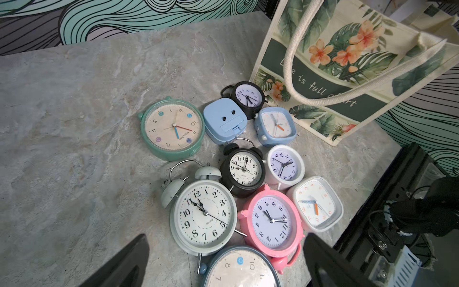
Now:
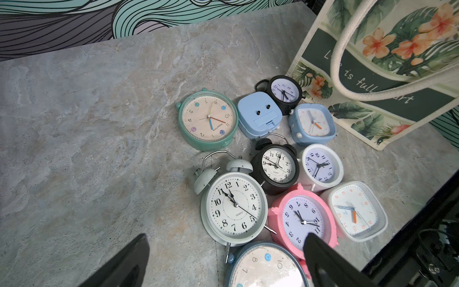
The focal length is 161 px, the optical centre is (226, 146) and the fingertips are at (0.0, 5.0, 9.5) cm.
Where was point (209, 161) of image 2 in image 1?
[177, 171]
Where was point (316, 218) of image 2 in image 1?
[283, 215]
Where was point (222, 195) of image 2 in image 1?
[191, 205]
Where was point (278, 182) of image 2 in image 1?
[246, 185]
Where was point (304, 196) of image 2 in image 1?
[271, 196]
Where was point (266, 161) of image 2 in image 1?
[234, 166]
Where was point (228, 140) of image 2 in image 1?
[196, 147]
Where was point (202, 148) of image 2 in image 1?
[168, 158]
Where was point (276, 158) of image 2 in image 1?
[244, 161]
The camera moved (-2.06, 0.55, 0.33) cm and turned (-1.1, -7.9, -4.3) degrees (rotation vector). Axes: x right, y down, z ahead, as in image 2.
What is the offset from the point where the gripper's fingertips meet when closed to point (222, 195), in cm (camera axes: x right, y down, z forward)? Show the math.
Match in image 1: (191, 205)
Lens distortion: small
With the camera's turn undone = (191, 205) rotated by (1.1, 7.9, 4.3) degrees = (210, 198)
Disparity in x = 210 − 222 = -12 px
Pixels from centre = 210 − 226 = -16 px
Depth = (focal length × move right − pixels from centre × move ahead) ÷ disparity = (161 × (-2.06) − (-16) × 0.33) ÷ (-12) = (-331.66 − (-5.28)) ÷ (-12) = -326.38 ÷ (-12) = 27.2 cm
Right of the camera ≈ -0.6 cm
Down from the camera ≈ 7.8 cm
Offset = (right, down, depth) − fingertips = (-0.6, 7.8, 27.2) − (0.0, 5.0, 9.5) = (-0.6, 2.8, 17.7) cm
If I closed now, would that point be between the fingertips? no
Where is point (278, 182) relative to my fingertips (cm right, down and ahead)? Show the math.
Match in image 1: (246, 185)
Lens distortion: small
With the camera's turn undone = (246, 185) rotated by (1.1, 7.9, 4.3) degrees = (266, 185)
Disparity in x = 266 − 278 = -12 px
Pixels from centre = 266 − 226 = 40 px
Depth = (focal length × move right − pixels from centre × move ahead) ÷ disparity = (161 × (-2.06) − 40 × 0.33) ÷ (-12) = (-331.66 − 13.2) ÷ (-12) = -344.86 ÷ (-12) = 28.7 cm
Right of the camera ≈ 9.3 cm
Down from the camera ≈ 6.1 cm
Offset = (right, down, depth) − fingertips = (9.3, 6.1, 28.7) − (0.0, 5.0, 9.5) = (9.3, 1.1, 19.2) cm
If I closed now, would that point be between the fingertips? no
